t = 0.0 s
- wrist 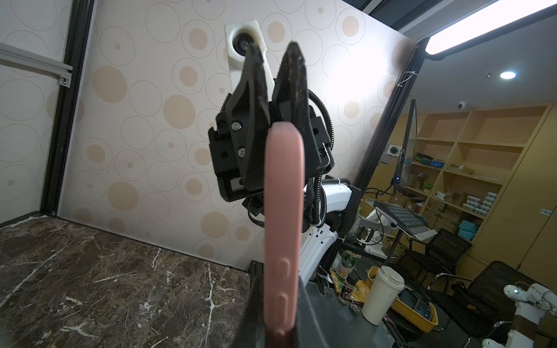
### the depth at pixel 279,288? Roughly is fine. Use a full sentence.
Pixel 279,288 has a depth from the camera of 59 millimeters.

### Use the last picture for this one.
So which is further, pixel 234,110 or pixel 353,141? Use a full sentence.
In terms of distance to the camera, between pixel 234,110 and pixel 353,141 the larger belongs to pixel 353,141.

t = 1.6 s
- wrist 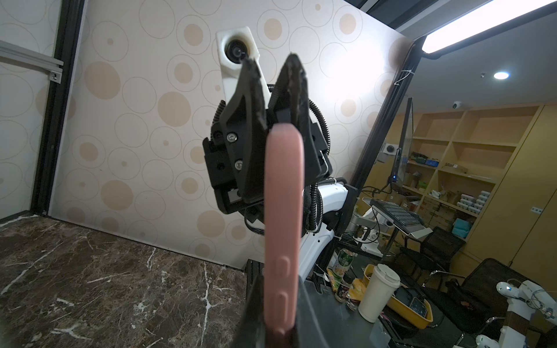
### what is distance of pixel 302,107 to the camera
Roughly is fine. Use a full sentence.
Pixel 302,107 lies at roughly 99 millimeters from the camera.

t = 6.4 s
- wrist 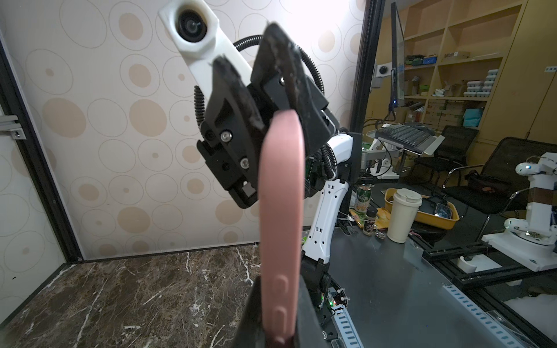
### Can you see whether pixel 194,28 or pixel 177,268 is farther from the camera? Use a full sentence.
In this photo, of pixel 194,28 and pixel 177,268, the more distant one is pixel 177,268.

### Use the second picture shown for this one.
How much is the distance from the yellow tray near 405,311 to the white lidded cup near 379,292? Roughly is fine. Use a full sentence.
The distance separating the yellow tray near 405,311 and the white lidded cup near 379,292 is roughly 495 millimeters.

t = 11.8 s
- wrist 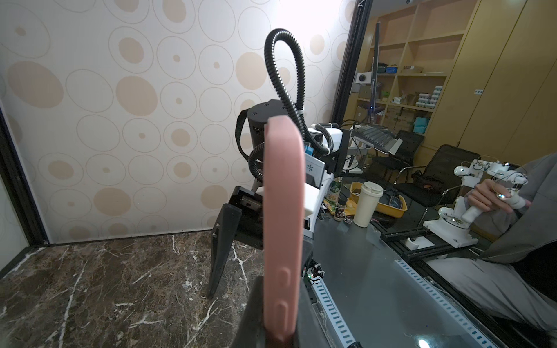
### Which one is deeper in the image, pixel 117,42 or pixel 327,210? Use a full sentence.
Of pixel 327,210 and pixel 117,42, the camera is farther from pixel 327,210.

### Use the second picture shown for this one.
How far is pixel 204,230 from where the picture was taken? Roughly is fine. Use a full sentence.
Looking through the camera, pixel 204,230 is about 749 millimeters away.

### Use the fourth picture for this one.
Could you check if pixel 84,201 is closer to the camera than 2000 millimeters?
yep

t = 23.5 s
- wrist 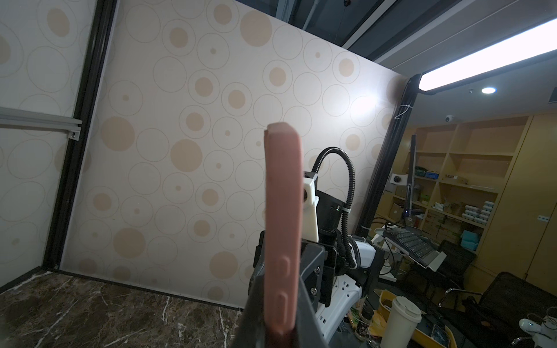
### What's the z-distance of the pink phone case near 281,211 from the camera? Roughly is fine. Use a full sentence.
In this image, the depth of the pink phone case near 281,211 is roughly 57 millimeters.

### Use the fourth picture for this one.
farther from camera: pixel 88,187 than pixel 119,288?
yep

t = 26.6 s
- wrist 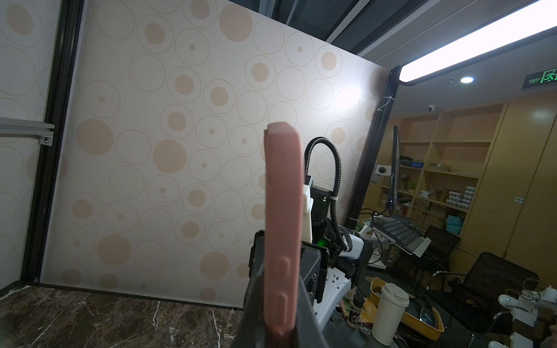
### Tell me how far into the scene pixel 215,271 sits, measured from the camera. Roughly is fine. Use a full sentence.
Seen from the camera, pixel 215,271 lies at a depth of 732 millimeters.

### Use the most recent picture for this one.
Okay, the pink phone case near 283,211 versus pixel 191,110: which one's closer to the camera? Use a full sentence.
Checking the pink phone case near 283,211 against pixel 191,110, the one with less depth is the pink phone case near 283,211.

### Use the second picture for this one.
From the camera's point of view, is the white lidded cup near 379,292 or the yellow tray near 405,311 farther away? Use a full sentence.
Of the yellow tray near 405,311 and the white lidded cup near 379,292, the more distant from the viewpoint is the yellow tray.

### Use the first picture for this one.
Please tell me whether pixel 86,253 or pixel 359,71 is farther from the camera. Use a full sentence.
Between pixel 86,253 and pixel 359,71, the more distant from the lens is pixel 359,71.

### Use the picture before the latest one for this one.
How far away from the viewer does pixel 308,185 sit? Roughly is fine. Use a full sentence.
Looking through the camera, pixel 308,185 is about 224 millimeters away.

